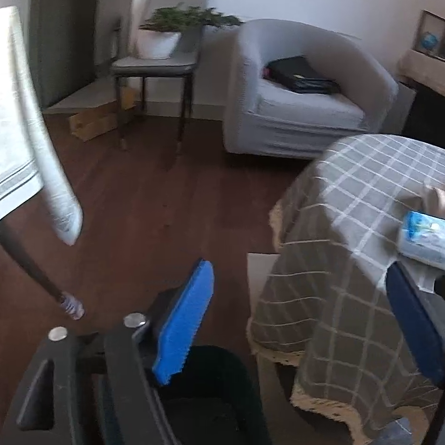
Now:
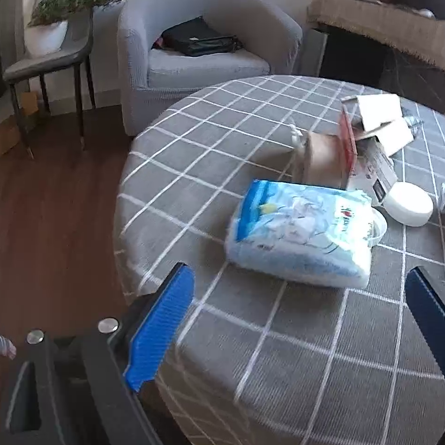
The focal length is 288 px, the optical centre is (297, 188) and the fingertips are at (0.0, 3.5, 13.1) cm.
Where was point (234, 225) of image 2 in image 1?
[403, 232]
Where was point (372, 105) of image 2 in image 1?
out of view
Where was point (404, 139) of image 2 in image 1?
out of view
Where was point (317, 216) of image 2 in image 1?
out of view
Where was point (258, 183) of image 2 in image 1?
[411, 212]
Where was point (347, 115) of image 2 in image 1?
out of view
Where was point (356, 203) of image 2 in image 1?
out of view
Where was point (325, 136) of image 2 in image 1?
out of view
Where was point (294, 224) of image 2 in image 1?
[435, 236]
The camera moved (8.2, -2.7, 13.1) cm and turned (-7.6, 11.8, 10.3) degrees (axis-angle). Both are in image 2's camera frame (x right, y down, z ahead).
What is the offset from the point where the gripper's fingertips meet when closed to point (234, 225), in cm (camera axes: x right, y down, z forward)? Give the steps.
Same point in image 1: (403, 232)
Lens distortion: too large to triangulate
Depth by eye ~ 14.7 cm
Right of the camera = (x - centre x) * depth / focal length = (234 - 297) * 14.7 / 288 = -3.2 cm
Down from the camera = (y - centre y) * depth / focal length = (225 - 188) * 14.7 / 288 = 1.9 cm
From the fingertips = (right, down, depth) - fingertips = (-3.2, 1.9, 14.7) - (0.0, 3.5, 13.1) = (-3.2, -1.6, 1.6) cm
Between the fingers? no
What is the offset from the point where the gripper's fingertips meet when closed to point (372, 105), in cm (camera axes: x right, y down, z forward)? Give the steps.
Same point in image 1: out of view, so can't triangulate
Depth by eye ~ 24.0 cm
Right of the camera ~ 6.6 cm
Down from the camera ~ -7.4 cm
From the fingertips = (right, down, depth) - fingertips = (6.6, -7.4, 24.0) - (0.0, 3.5, 13.1) = (6.6, -10.9, 10.9) cm
Between the fingers? no
